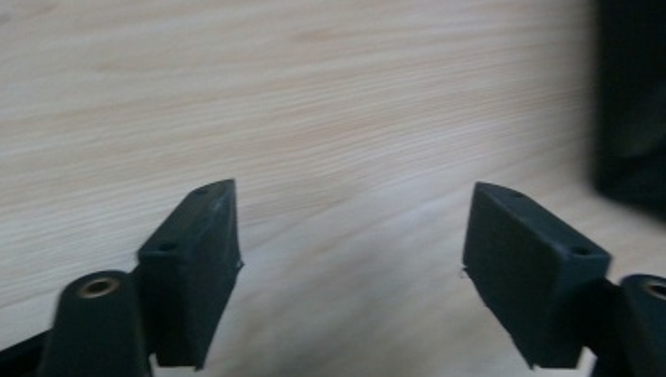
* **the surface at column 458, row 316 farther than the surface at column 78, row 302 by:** 6.6 cm.
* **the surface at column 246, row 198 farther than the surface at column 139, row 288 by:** 7.4 cm.
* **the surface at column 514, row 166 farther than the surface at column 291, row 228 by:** 2.7 cm.
